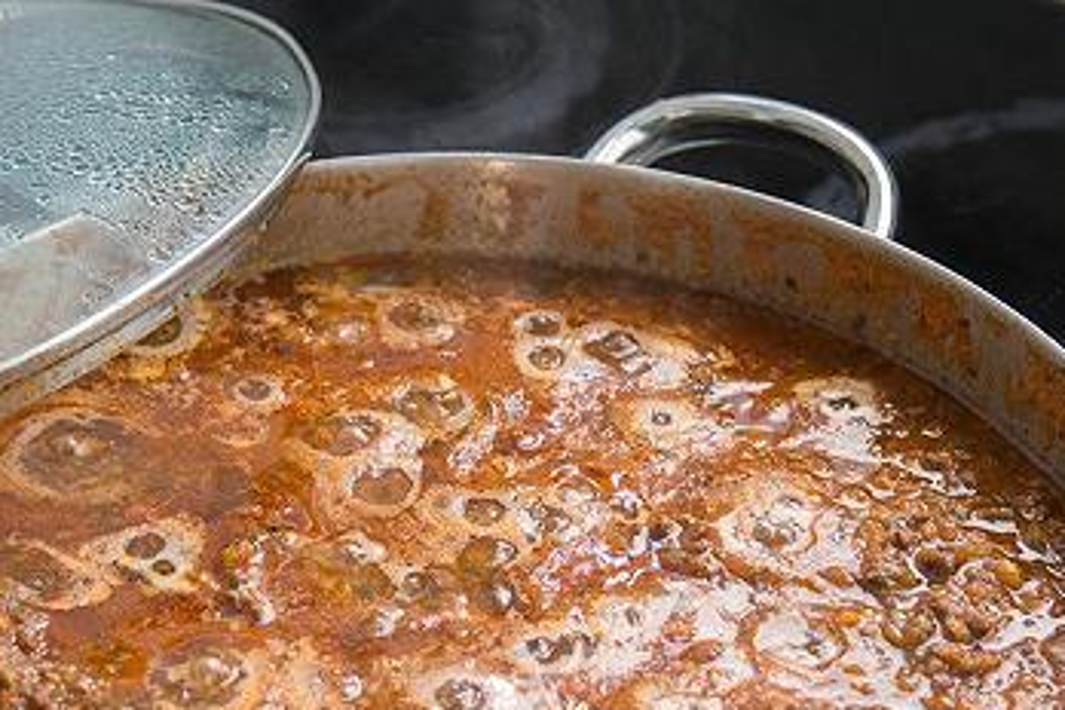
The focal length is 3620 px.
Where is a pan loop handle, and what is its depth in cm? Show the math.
Position in the image: (745, 123)
Opposite edges: (616, 123), (889, 169)
Apparent size = sqrt((889 - 616)^2 + (169 - 123)^2) = 277 px
Actual size: about 7.0 cm
Distance from the camera = focal length * actual size / apparent size = 3620 * 7.0 / 277 = 91.5 cm
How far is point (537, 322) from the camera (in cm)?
90.7
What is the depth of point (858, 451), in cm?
86.7
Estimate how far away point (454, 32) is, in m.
1.075
